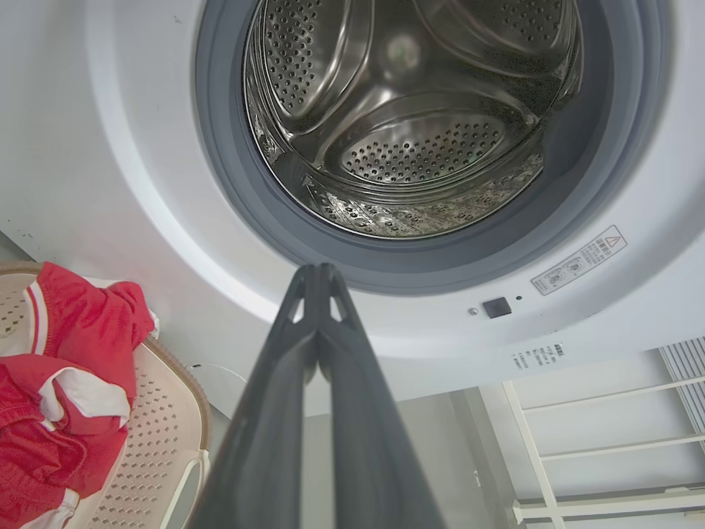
distance the surface at <382, 100> to the surface at <511, 283>	42.0 cm
the surface at <291, 92> to the surface at <273, 95> dist	3.3 cm
closer to viewer the surface at <382, 100> vs the surface at <138, 238>	the surface at <138, 238>
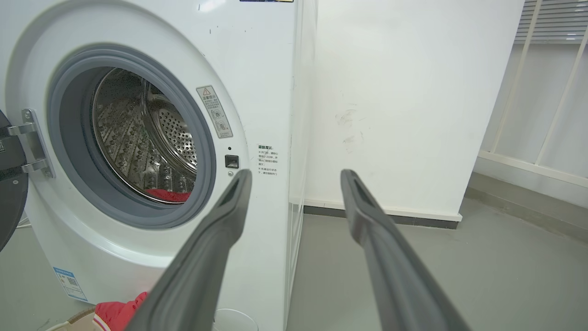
distance the surface at <272, 219> to the surface at <110, 226>	37.4 cm
the surface at <291, 280> to the surface at <114, 208> dist	43.5 cm
closer to viewer the surface at <114, 208> vs the surface at <272, 219>	the surface at <272, 219>
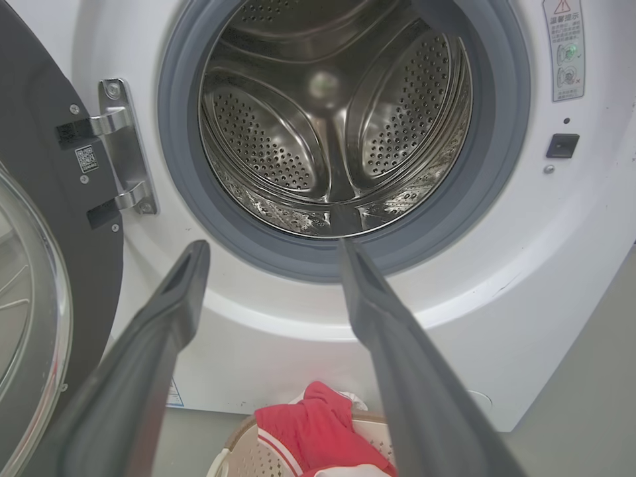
distance the surface at <216, 126> to the surface at <40, 91>	48.6 cm
the surface at <40, 301> to the surface at <491, 291> dist	42.9 cm
closer to viewer the surface at <87, 57> vs the surface at <40, 301>	the surface at <40, 301>
